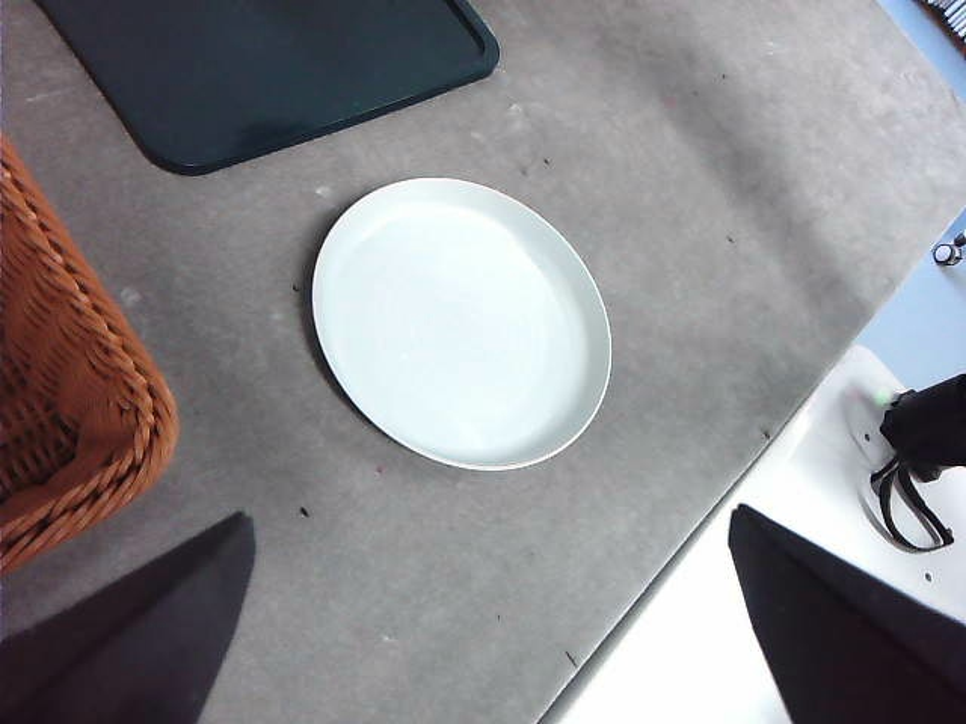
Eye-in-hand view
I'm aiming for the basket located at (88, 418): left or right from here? Left
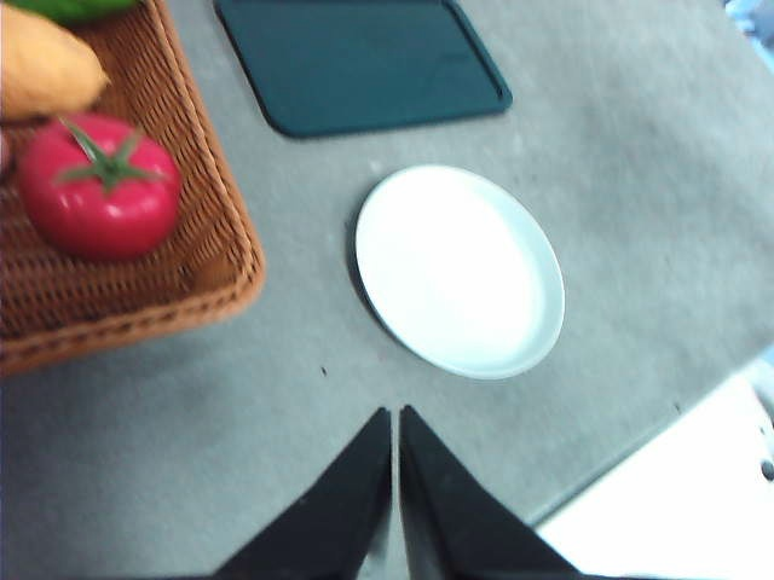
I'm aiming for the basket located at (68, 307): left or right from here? Left
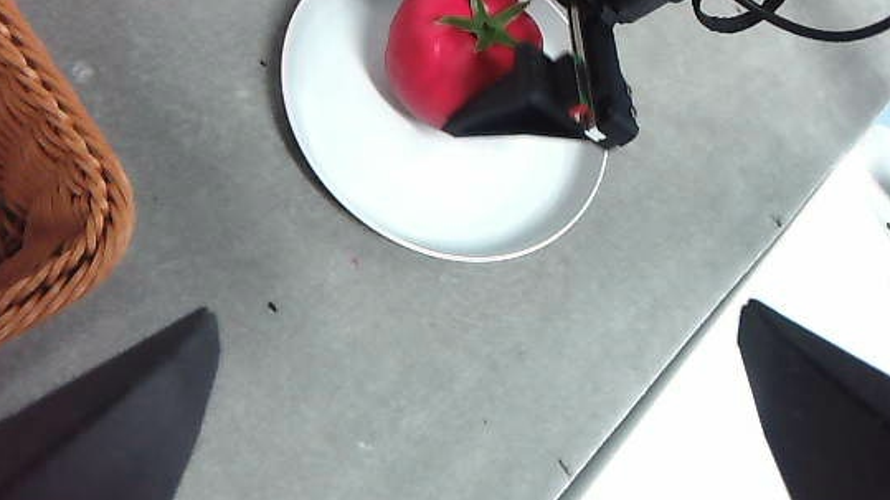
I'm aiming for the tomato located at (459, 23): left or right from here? Left
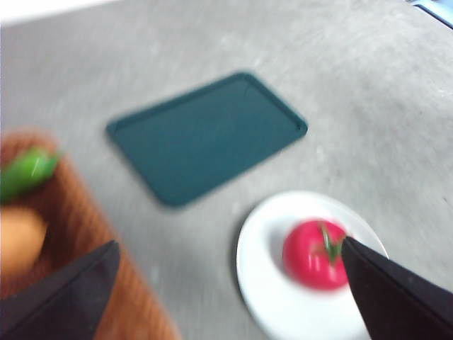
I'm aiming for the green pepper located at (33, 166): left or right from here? Left
